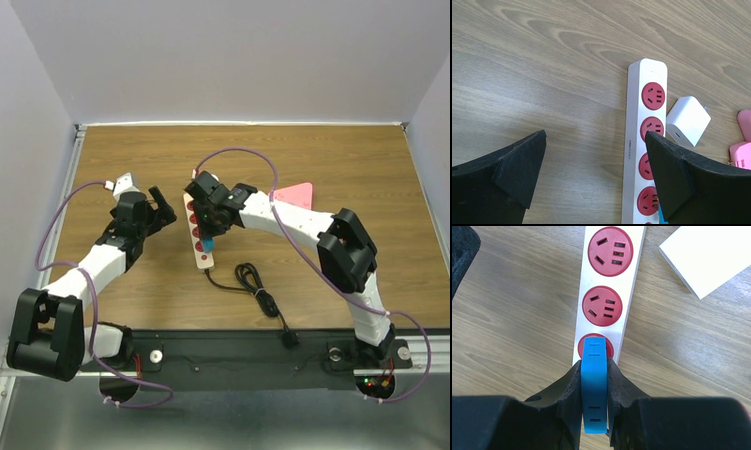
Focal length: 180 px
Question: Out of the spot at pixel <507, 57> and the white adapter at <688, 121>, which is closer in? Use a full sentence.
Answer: Of the spot at pixel <507, 57> and the white adapter at <688, 121>, the one in front from the camera's view is the spot at pixel <507, 57>.

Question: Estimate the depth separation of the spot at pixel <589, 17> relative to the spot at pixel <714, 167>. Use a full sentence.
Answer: The depth of the spot at pixel <589, 17> minus the depth of the spot at pixel <714, 167> comes out to 161 millimetres.

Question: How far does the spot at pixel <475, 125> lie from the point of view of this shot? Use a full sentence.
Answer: From where the picture was taken, the spot at pixel <475, 125> is about 184 millimetres away.

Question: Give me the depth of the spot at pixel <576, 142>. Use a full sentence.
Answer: Looking through the camera, the spot at pixel <576, 142> is about 225 millimetres away.

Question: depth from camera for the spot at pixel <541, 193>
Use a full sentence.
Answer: Looking through the camera, the spot at pixel <541, 193> is about 208 millimetres away.

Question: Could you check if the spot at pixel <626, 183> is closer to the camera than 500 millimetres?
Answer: Yep

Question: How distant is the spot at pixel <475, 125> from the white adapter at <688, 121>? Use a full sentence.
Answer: As the crow flies, the white adapter at <688, 121> to the spot at pixel <475, 125> is 261 millimetres.

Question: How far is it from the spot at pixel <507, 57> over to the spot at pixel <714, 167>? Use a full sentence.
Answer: The distance from the spot at pixel <507, 57> to the spot at pixel <714, 167> is 210 millimetres.

